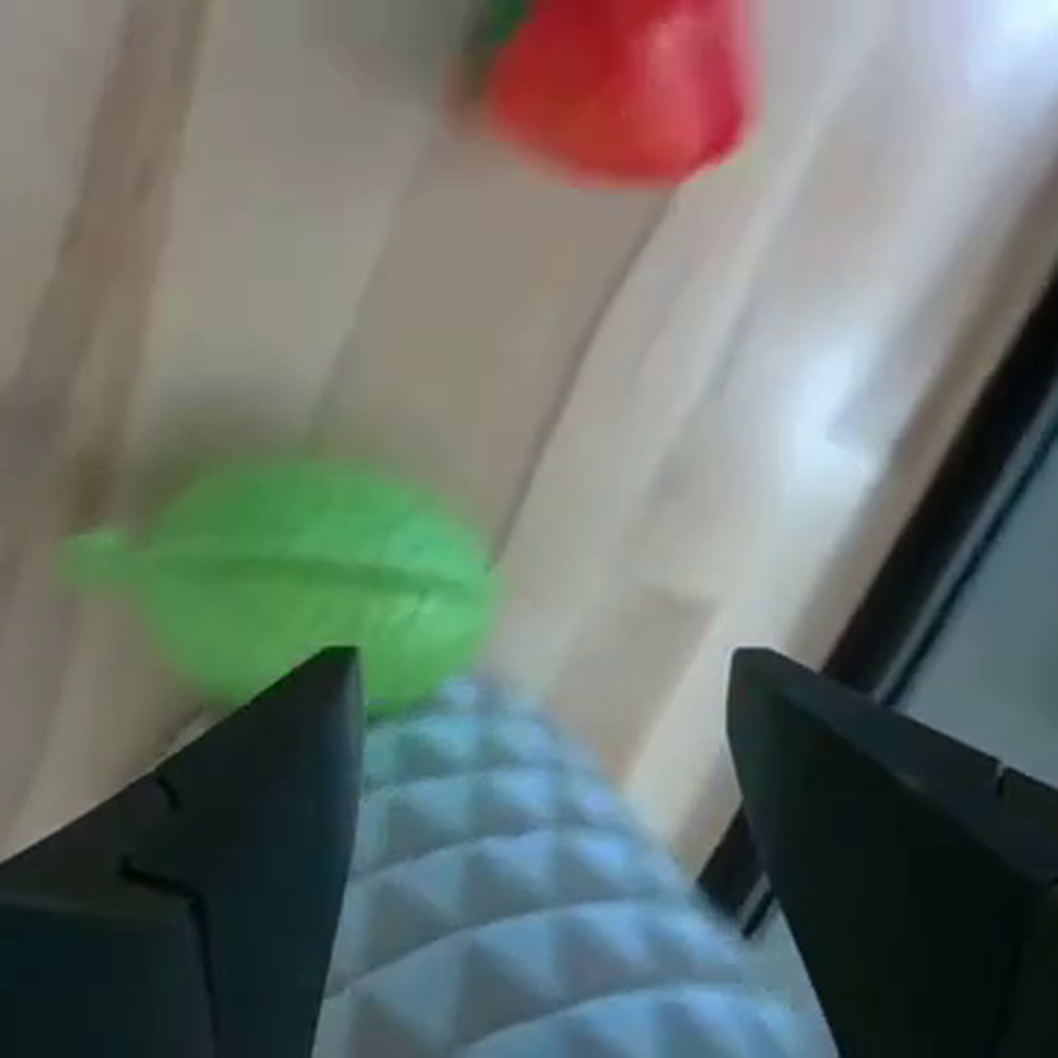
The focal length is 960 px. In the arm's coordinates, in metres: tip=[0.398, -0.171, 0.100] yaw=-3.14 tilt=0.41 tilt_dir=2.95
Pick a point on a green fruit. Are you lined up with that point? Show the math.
Green fruit: at (304, 556)
Where the gripper would land: (328, 411)
Gap right in the image ≈ -0.016 m
Gap up in the image ≈ -0.013 m
Image right, in the arm's axes = (cos(yaw), sin(yaw)) = (cos(-3.14), sin(-3.14)) = (-1.000, -0.002)
Image up, in the arm's axes = (-sin(yaw), cos(yaw)) = (0.002, -1.000)
Move = gap right × image right + gap up × image up = -0.016 × (-1.000, -0.002) + (-0.013) × (0.002, -1.000) = (0.016, 0.013) m
New position = tip + move = (0.398, -0.171) + (0.016, 0.013) = (0.414, -0.158) m
Distance to move = √(0.016² + 0.013²) = 0.021 m
Lined up (within 0.02 m)? 0.021 ≥ 0.02, so no
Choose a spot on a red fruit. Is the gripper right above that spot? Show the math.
Red fruit: at (618, 77)
Where the gripper would land: (328, 411)
Gap right in the image ≈ 0.043 m
Gap up in the image ≈ 0.064 m
Image right, in the arm's axes = (cos(yaw), sin(yaw)) = (cos(-3.14), sin(-3.14)) = (-1.000, -0.002)
Image up, in the arm's axes = (-sin(yaw), cos(yaw)) = (0.002, -1.000)
Move = gap right × image right + gap up × image up = 0.043 × (-1.000, -0.002) + 0.064 × (0.002, -1.000) = (-0.043, -0.064) m
New position = tip + move = (0.398, -0.171) + (-0.043, -0.064) = (0.355, -0.235) m
Distance to move = √((-0.043)² + (-0.064)²) = 0.077 m
Lined up (within 0.02 m)? 0.077 ≥ 0.02, so no
